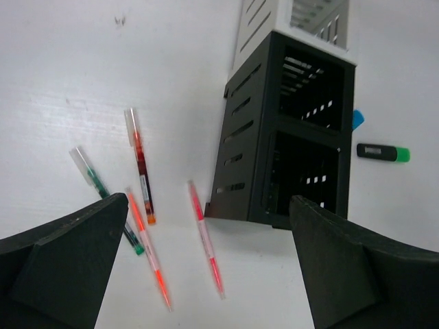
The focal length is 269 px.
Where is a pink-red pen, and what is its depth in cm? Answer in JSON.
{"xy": [206, 240], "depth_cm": 33.3}
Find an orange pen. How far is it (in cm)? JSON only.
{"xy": [148, 250], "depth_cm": 30.9}
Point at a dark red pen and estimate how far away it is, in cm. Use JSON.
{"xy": [141, 171], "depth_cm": 32.0}
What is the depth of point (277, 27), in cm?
26.3
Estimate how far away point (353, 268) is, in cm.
8.1
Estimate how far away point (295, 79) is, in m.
0.32
